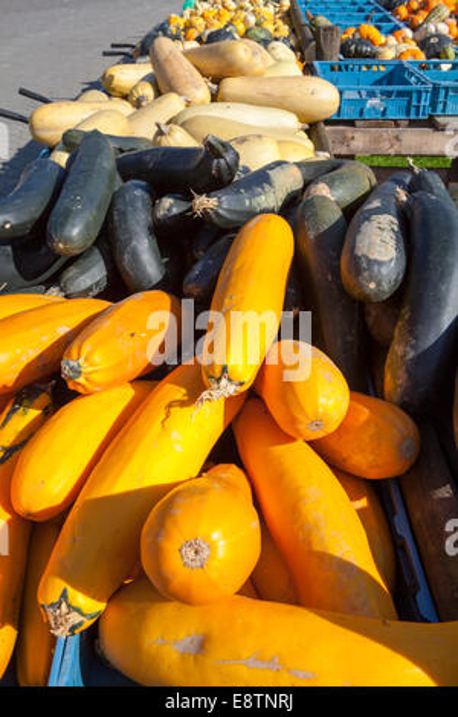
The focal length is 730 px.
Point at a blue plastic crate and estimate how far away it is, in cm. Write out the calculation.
Position in the image: (377, 89)
Edges: (313, 70), (429, 99)
Size in pixels = sqrt((429 - 313)^2 + (99 - 70)^2) = 120 px
Real size: about 37.8 cm
Depth = focal length * real size / size in pixels = 730 * 37.8 / 120 = 229.9 cm
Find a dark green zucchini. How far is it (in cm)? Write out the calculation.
Position in the image: (328, 287)
Edges: (309, 197), (353, 389)
Size in pixels = sqrt((353 - 309)^2 + (389 - 197)^2) = 197 px
Real size: about 29.1 cm
Depth = focal length * real size / size in pixels = 730 * 29.1 / 197 = 107.8 cm
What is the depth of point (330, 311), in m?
1.072
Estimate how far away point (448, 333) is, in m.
0.941
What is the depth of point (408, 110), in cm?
225.8
